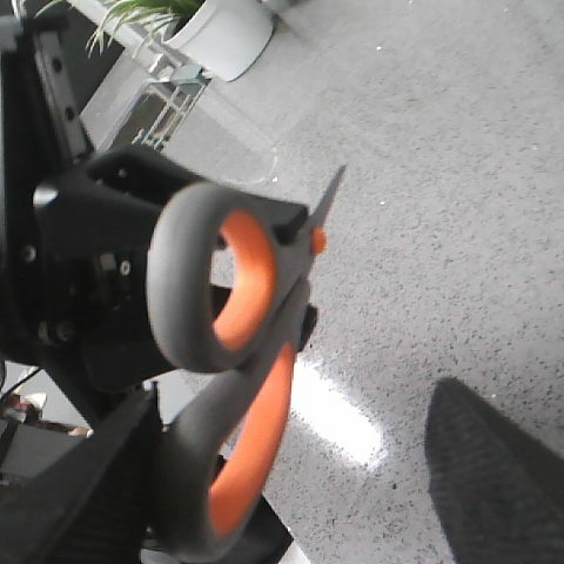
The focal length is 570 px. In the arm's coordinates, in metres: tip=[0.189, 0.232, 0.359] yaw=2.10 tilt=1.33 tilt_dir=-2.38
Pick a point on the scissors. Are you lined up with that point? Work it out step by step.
Scissors: at (248, 346)
Going straight down, the gripper lands at: (299, 426)
Gap right in the picture ≈ 0.000 m
Gap up in the picture ≈ 0.013 m
Picture right, in the arm's axes = (cos(yaw), sin(yaw)) = (cos(2.10), sin(2.10)) = (-0.505, 0.863)
Picture up, in the arm's axes = (-sin(yaw), cos(yaw)) = (-0.863, -0.505)
Move = gap right · picture right + gap up · picture up = 0.000 · (-0.505, 0.863) + 0.013 · (-0.863, -0.505) = (-0.011, -0.007) m
Target = tip + move = (0.189, 0.232) + (-0.011, -0.007) = (0.178, 0.225) m
Distance to move = √((-0.011)² + (-0.007)²) = 0.013 m
Lined up (within 0.02 m)? 0.013 < 0.02, so yes
